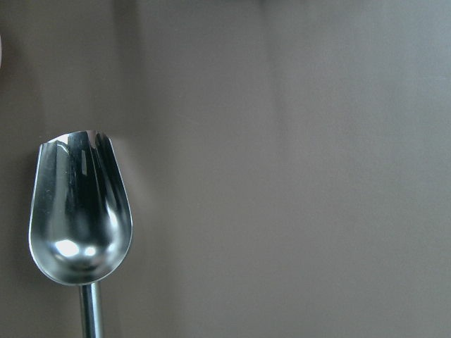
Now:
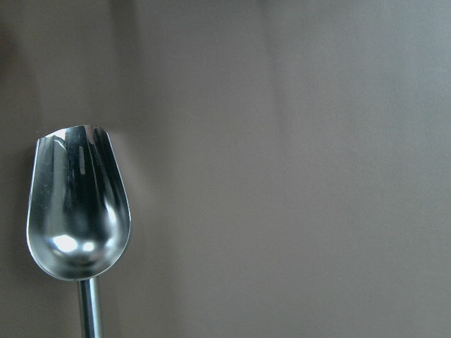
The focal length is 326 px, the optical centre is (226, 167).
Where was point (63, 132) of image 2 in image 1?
[65, 137]
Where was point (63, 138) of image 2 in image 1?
[66, 143]
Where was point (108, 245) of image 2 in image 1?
[109, 250]
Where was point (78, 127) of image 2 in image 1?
[81, 132]
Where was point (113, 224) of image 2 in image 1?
[115, 228]
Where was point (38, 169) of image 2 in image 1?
[40, 174]
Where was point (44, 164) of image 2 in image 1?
[46, 169]
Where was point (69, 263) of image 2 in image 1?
[71, 267]
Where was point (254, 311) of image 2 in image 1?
[254, 316]
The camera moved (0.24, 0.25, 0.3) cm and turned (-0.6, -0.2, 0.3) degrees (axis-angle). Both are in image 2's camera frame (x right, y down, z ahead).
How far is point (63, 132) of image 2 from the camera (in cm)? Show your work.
Same point in image 1: (65, 137)
Lens distortion: small
With the camera's turn undone = (65, 137) rotated by (0.6, 0.2, -0.3) degrees = (66, 134)
Disparity in x = 66 - 63 = 3 px, too small to triangulate
Depth ~ 32.0 cm
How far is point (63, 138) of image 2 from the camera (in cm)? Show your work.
Same point in image 1: (66, 143)
Lens distortion: small
With the camera's turn undone = (66, 143) rotated by (0.6, 0.2, -0.3) degrees = (67, 140)
Disparity in x = 67 - 63 = 4 px, too small to triangulate
Depth ~ 31.9 cm
